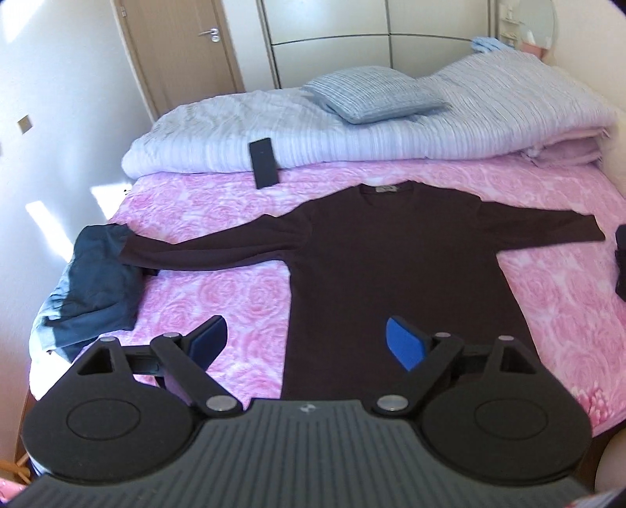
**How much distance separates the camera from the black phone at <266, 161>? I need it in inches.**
34.7 inches

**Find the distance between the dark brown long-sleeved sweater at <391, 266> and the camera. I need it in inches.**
24.4 inches

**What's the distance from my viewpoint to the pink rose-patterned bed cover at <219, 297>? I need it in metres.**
0.629 metres

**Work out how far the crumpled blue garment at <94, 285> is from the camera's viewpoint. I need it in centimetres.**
64.6 centimetres

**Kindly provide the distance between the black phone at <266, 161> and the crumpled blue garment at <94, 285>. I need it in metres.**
0.633 metres

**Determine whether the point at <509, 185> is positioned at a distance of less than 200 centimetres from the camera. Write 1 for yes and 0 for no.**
1

